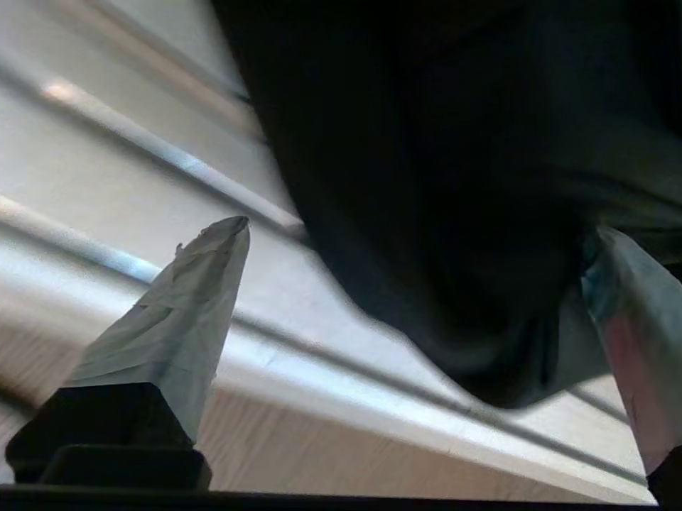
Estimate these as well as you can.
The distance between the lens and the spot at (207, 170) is 7.3 inches.
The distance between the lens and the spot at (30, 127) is 6.4 inches.
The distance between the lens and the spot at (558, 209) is 5.2 inches.
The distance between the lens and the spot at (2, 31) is 5.9 inches.
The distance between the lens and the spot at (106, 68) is 6.4 inches.
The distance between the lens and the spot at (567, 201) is 5.1 inches.
